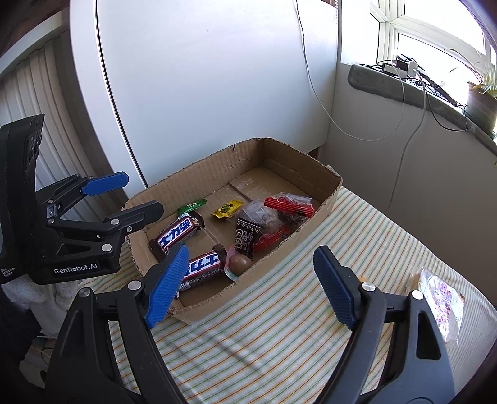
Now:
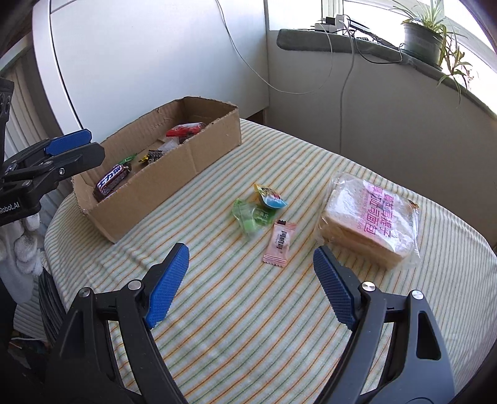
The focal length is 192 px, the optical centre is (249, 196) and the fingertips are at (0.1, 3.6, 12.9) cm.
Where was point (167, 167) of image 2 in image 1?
[274, 258]
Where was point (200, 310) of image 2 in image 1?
[300, 394]
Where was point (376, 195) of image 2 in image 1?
[442, 292]
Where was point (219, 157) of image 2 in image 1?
[313, 230]
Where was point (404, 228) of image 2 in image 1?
[454, 320]
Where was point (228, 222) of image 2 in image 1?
[328, 314]
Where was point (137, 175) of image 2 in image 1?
[244, 271]
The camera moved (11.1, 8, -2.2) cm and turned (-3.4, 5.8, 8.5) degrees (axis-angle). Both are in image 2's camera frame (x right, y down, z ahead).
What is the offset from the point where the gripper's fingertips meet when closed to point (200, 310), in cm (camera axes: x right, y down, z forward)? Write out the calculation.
In image 1: (300, 394)
Lens distortion: too large to triangulate
Depth: about 14.5 cm
Right of the camera: about -4.4 cm
Down from the camera: about 10.2 cm
From the fingertips = (right, down, depth) - fingertips = (-4.4, 10.2, 14.5) - (0.1, 3.6, 12.9) = (-4.5, 6.6, 1.6) cm
Would closing now pinch that exact spot? no
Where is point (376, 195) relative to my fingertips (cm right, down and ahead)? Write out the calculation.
In image 1: (442, 292)
Lens distortion: too large to triangulate
Depth: about 17.6 cm
Right of the camera: about 13.8 cm
Down from the camera: about -0.1 cm
From the fingertips = (right, down, depth) - fingertips = (13.8, -0.1, 17.6) - (0.1, 3.6, 12.9) = (13.7, -3.7, 4.7) cm
Would closing now pinch that exact spot? no
